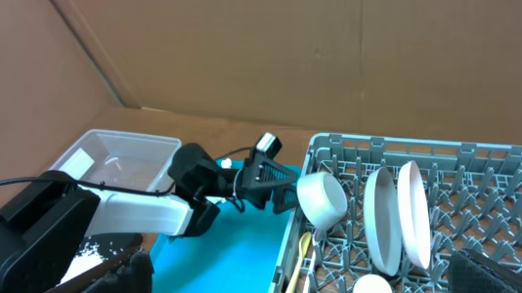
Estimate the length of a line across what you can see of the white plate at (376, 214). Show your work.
Actual size ~ 16.8 cm
Edges: (376, 170), (386, 274)
Size in pixels = sqrt((386 - 376)**2 + (274 - 170)**2) = 104 px
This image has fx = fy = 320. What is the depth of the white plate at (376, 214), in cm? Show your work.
Depth = focal length * actual size / size in pixels = 320 * 16.8 / 104 = 51.7 cm
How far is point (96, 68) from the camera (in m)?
1.08
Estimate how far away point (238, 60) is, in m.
0.82
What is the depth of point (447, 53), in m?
0.63
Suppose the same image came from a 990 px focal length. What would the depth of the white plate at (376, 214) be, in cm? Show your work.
Depth = focal length * actual size / size in pixels = 990 * 16.8 / 104 = 159.9 cm
